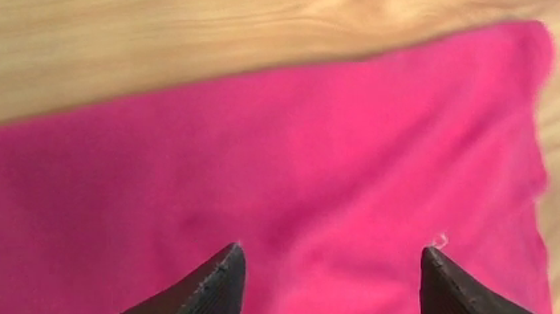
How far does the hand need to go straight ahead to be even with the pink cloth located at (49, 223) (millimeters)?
5 mm.
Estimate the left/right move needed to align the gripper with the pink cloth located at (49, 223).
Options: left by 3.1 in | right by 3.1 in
left by 3.1 in
